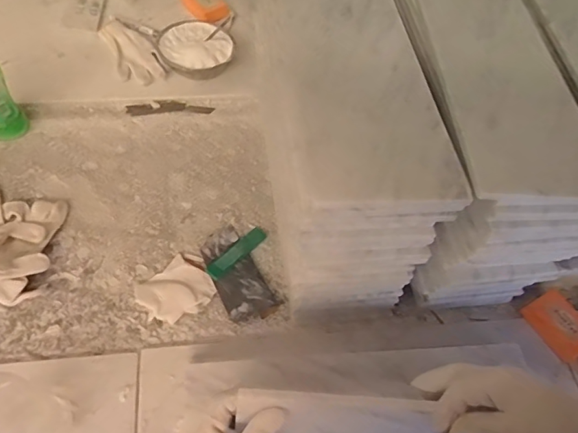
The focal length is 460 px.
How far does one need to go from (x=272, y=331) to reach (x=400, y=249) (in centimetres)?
23.9

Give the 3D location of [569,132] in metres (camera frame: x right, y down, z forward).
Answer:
(0.316, -0.094, 0.519)

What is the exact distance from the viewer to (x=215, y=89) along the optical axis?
0.89m

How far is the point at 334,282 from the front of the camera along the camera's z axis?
1.911ft

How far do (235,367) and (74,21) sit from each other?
0.79m

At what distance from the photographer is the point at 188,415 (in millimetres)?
557

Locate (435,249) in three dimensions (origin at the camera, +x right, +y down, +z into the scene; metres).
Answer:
(0.194, 0.043, 0.611)

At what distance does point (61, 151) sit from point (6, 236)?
189 millimetres

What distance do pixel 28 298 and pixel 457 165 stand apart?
1.914ft

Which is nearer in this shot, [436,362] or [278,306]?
[436,362]

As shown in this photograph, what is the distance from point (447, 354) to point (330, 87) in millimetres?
379

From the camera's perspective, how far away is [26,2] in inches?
37.11

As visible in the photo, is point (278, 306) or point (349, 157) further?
point (278, 306)

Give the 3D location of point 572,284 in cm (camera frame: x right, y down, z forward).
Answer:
(46.0, 11.1, 74.8)

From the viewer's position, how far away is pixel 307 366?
583 mm

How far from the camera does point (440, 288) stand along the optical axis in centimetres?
62.0

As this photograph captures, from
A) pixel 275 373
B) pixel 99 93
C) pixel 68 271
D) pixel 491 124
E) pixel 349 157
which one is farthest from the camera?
pixel 99 93

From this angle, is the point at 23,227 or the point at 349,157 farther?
the point at 23,227

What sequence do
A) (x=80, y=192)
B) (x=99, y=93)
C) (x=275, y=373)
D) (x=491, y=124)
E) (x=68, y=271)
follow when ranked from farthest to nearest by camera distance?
(x=99, y=93) > (x=80, y=192) > (x=68, y=271) > (x=275, y=373) > (x=491, y=124)

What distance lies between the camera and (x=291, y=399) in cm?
43.1

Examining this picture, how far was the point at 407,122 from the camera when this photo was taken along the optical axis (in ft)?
1.55

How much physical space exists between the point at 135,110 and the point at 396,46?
0.51 metres

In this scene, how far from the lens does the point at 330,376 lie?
575mm
